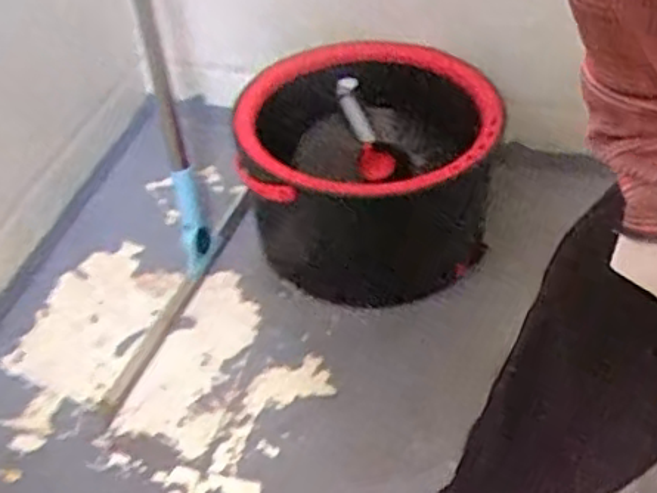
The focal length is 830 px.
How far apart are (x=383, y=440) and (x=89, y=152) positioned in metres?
0.532

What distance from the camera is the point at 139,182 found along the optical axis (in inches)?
46.64

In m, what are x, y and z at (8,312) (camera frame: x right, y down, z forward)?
(-0.363, 0.075, 0.957)

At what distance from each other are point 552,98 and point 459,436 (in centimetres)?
44.4

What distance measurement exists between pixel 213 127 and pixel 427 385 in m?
0.518

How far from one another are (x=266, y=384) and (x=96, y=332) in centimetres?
20.9

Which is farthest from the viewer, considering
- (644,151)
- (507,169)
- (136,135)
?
(136,135)

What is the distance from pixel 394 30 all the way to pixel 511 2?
0.148m

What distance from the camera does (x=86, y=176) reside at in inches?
42.21

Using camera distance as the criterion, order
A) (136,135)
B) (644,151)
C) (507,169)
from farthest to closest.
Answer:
(136,135)
(507,169)
(644,151)

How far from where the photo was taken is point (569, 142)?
1.027m

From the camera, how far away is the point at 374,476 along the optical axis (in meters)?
0.817

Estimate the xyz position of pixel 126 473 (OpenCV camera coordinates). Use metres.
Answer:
(-0.200, 0.224, 0.829)

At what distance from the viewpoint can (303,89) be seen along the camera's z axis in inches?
39.11

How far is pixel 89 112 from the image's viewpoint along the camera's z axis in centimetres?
105.6

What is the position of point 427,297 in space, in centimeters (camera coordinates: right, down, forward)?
(11.6, 6.0, 96.8)

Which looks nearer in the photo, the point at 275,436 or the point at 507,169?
the point at 275,436

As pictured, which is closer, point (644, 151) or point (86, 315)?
point (644, 151)

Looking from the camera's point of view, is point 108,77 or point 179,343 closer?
point 179,343

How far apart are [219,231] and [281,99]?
0.608 ft

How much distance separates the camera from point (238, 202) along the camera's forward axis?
1063 millimetres

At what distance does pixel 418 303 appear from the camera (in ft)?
3.160

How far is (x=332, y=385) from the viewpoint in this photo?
0.895 m
